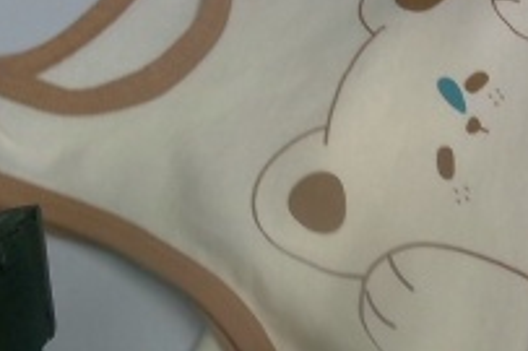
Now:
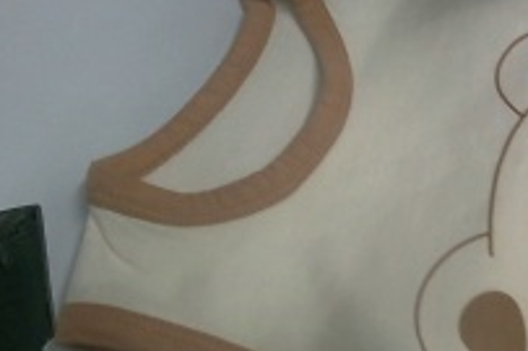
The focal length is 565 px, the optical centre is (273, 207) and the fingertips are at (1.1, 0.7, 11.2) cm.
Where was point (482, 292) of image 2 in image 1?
[313, 172]
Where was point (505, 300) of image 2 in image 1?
[332, 179]
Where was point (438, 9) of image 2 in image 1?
out of view
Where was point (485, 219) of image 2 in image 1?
[325, 116]
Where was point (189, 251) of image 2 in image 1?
[68, 134]
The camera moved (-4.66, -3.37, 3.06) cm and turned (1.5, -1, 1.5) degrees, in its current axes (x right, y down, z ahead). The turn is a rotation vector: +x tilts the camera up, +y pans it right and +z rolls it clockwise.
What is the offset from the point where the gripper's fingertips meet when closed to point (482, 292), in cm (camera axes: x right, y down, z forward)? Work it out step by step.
Same point in image 1: (313, 172)
Lens distortion: small
With the camera's turn undone = (313, 172) rotated by (-1.5, 1, -1.5) degrees = (322, 186)
Shift in x = 322 − 482 = -160 px
Pixels from centre = 322 − 273 = 49 px
Depth = (focal length × move right − pixels from centre × move ahead) ÷ shift = (565 × (-4.66) − 49 × 3.06) ÷ (-160) = (-2632.9 − 149.94) ÷ (-160) = -2782.84 ÷ (-160) = 17.4 cm
Right of the camera = (x − centre x) × depth ÷ focal length = (482 − 273) × 17.4 ÷ 565 = 6.4 cm
Down from the camera = (y − centre y) × depth ÷ focal length = (292 − 207) × 17.4 ÷ 565 = 2.6 cm
Offset = (right, down, depth) − fingertips = (6.4, 2.6, 17.4) − (1.1, 0.7, 11.2) = (5.3, 1.9, 6.2) cm
Would the fingertips close on that exact spot? no
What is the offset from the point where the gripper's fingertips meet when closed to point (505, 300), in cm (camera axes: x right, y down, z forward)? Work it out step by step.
Same point in image 1: (332, 179)
Lens distortion: small
With the camera's turn undone = (332, 179) rotated by (-1.5, 1, -1.5) degrees = (341, 192)
Shift in x = 341 − 505 = -164 px
Pixels from centre = 341 − 273 = 68 px
Depth = (focal length × move right − pixels from centre × move ahead) ÷ shift = (565 × (-4.66) − 68 × 3.06) ÷ (-164) = (-2632.9 − 208.08) ÷ (-164) = -2840.98 ÷ (-164) = 17.3 cm
Right of the camera = (x − centre x) × depth ÷ focal length = (505 − 273) × 17.3 ÷ 565 = 7.1 cm
Down from the camera = (y − centre y) × depth ÷ focal length = (300 − 207) × 17.3 ÷ 565 = 2.8 cm
Offset = (right, down, depth) − fingertips = (7.1, 2.8, 17.3) − (1.1, 0.7, 11.2) = (6.0, 2.1, 6.1) cm
Would the fingertips close on that exact spot? no
